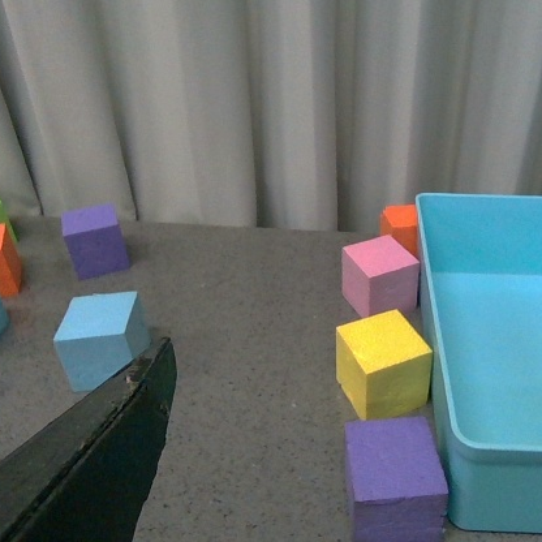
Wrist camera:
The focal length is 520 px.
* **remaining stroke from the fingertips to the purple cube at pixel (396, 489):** 0.12 m
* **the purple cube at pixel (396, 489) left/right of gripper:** right
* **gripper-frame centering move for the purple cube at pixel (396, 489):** right: 0.03 m / down: 0.22 m
